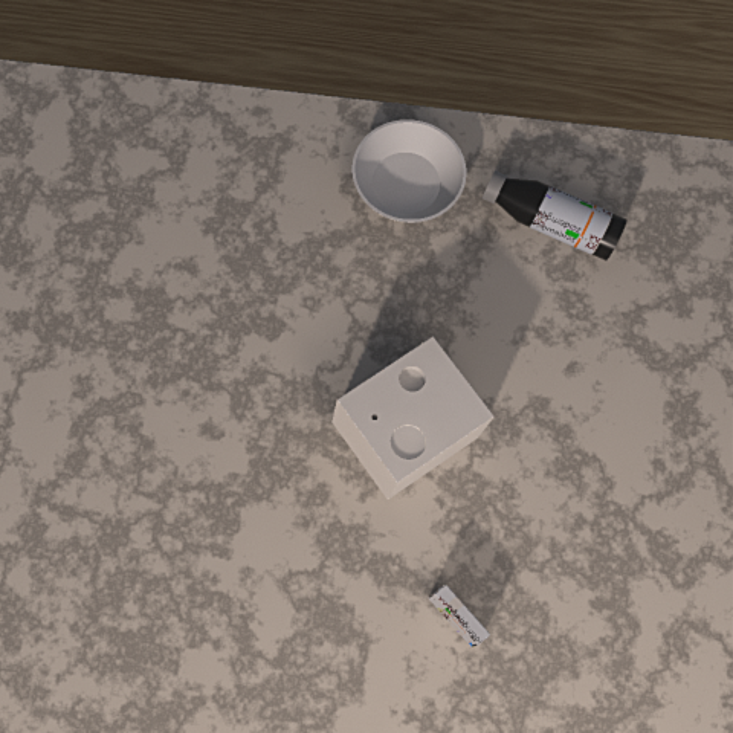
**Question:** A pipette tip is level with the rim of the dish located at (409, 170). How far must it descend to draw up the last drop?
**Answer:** 2.7 centimetres

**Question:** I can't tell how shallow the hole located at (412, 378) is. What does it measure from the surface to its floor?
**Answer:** 0.9 centimetres

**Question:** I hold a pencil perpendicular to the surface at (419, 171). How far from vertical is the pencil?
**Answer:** 0°

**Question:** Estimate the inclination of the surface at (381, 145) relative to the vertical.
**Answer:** 38°

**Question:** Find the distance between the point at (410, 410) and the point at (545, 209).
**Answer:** 25.7 centimetres

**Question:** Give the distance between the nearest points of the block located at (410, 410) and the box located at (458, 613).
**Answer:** 9.1 centimetres

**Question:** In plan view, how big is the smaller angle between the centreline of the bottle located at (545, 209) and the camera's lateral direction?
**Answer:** 25°

